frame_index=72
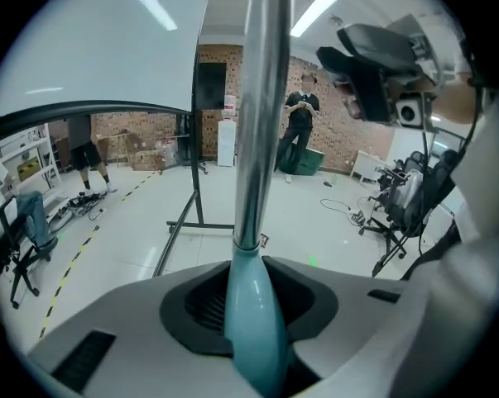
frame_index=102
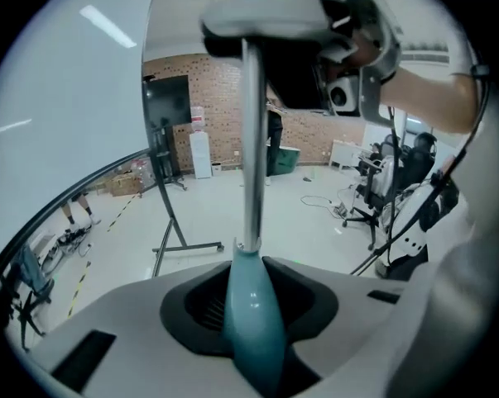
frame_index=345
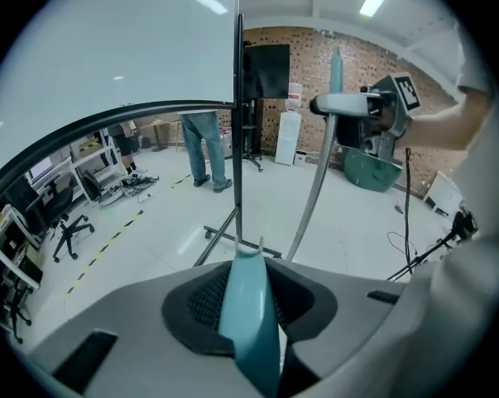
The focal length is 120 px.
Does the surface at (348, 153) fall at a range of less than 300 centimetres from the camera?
Yes.
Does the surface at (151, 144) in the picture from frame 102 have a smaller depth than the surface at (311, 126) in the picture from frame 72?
Yes.
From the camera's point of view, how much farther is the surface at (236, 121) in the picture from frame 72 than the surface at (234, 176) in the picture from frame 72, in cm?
28 centimetres.
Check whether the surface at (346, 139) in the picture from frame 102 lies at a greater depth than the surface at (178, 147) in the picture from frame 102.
Yes.
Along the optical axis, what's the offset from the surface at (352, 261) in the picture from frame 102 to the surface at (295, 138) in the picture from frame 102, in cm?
185 centimetres.
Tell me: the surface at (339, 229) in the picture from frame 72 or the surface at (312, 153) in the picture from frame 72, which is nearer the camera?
The surface at (339, 229) in the picture from frame 72.
